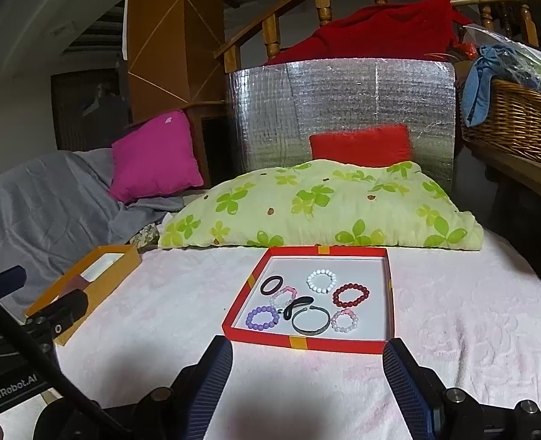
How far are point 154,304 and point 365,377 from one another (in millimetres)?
445

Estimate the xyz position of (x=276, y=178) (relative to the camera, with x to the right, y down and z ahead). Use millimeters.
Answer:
(15, -124, 801)

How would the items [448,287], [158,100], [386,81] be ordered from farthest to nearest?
[158,100], [386,81], [448,287]

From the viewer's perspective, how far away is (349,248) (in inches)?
22.44

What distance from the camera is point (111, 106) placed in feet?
12.558

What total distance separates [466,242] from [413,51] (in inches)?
30.88

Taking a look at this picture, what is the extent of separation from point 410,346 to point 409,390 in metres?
0.330

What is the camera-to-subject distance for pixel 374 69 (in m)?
0.937

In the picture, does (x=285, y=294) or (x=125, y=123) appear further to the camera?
(x=125, y=123)

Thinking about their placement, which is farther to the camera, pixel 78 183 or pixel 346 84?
pixel 346 84

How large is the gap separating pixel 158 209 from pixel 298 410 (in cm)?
86.0

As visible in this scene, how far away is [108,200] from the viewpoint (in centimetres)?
89.2

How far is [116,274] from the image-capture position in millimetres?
651

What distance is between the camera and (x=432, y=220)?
562mm

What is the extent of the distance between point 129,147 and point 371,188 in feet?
3.190

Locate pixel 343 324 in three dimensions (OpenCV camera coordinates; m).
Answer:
(0.113, 0.163, 0.393)

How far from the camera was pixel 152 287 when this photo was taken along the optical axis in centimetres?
60.0

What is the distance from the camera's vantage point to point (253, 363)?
0.357m

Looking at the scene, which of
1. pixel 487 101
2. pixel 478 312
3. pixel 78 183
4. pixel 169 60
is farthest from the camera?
pixel 169 60

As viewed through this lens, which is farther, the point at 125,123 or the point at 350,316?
the point at 125,123

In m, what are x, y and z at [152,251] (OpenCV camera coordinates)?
(-0.379, 0.085, 0.810)

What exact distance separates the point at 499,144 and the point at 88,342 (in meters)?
1.148

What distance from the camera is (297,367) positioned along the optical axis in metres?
0.337
